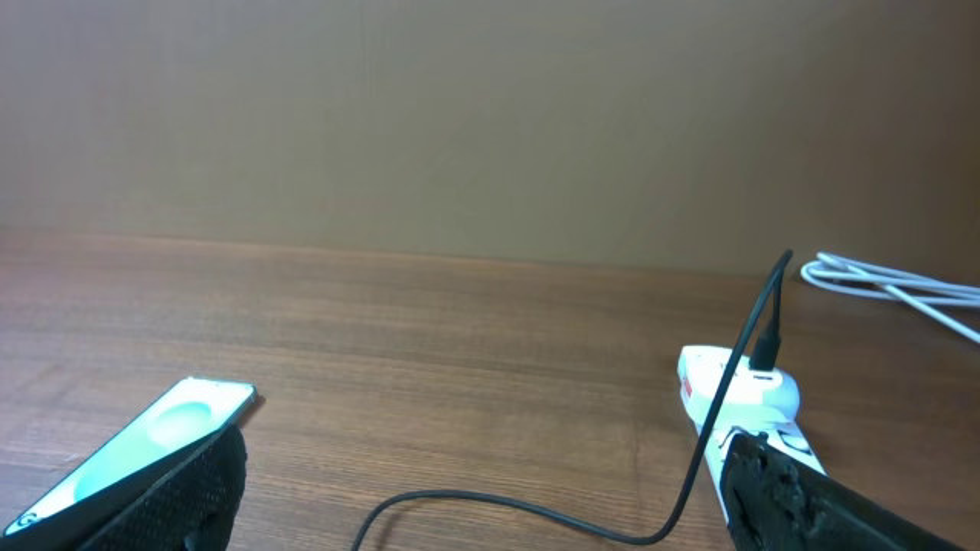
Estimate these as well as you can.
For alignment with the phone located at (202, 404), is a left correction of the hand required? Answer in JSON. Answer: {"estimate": true}
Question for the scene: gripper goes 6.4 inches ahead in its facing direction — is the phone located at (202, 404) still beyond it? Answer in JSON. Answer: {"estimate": true}
